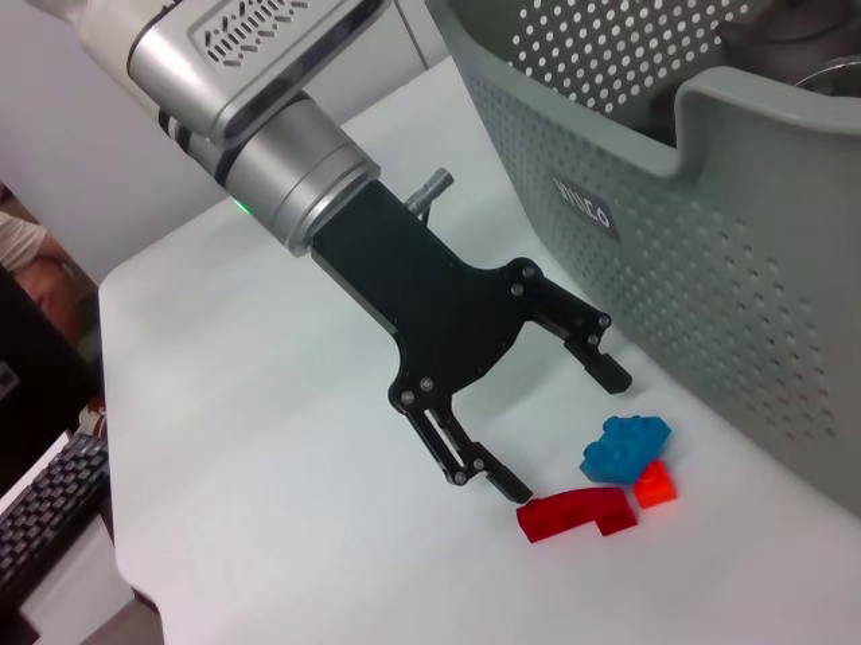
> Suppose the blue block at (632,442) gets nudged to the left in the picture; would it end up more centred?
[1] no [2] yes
2
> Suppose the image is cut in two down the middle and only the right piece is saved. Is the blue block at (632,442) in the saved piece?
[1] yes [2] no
1
